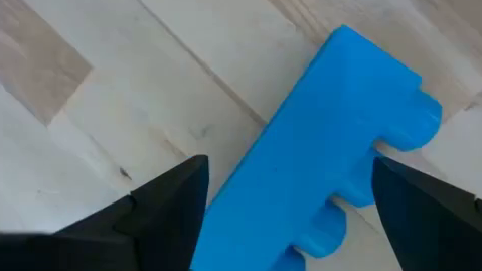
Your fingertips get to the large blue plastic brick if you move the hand three centimetres right, one centimetre up and three centimetres forward.
